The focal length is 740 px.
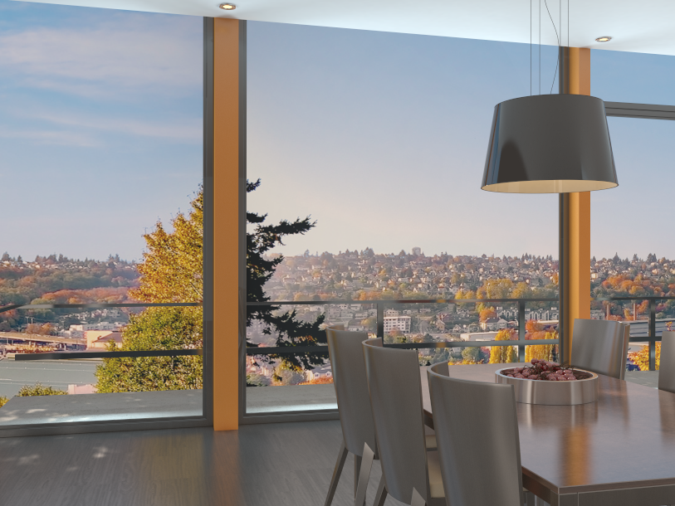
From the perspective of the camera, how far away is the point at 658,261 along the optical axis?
22.0 feet

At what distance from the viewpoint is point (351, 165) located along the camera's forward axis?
19.9 feet

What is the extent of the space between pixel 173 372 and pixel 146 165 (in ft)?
5.28

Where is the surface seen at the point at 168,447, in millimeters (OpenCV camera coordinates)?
(-1168, 1344, 5113)

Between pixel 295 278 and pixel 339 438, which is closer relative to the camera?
pixel 339 438

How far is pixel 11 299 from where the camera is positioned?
216 inches

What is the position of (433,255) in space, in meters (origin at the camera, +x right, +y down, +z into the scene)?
(0.82, 0.02, 6.22)

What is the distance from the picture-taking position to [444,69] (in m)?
6.26

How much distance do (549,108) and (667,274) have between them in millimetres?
4512

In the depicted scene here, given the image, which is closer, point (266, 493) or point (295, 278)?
point (266, 493)

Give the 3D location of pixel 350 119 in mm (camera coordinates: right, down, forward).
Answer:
(111, -1105, 6079)

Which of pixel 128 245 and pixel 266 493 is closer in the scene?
pixel 266 493

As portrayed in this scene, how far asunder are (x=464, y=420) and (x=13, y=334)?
14.6 feet

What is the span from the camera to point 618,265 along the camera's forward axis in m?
6.61

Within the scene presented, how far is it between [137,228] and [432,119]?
8.45 feet

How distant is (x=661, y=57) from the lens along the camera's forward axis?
22.1 feet

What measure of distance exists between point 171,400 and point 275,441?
990 millimetres

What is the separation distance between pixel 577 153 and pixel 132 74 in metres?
3.93

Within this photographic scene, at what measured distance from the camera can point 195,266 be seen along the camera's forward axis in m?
5.79

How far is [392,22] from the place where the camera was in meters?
5.73

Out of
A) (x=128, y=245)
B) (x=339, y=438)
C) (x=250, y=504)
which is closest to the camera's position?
(x=250, y=504)

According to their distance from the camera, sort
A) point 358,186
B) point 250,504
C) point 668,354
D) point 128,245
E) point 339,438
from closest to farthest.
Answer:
point 668,354 < point 250,504 < point 339,438 < point 128,245 < point 358,186

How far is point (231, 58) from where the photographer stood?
5.68 meters
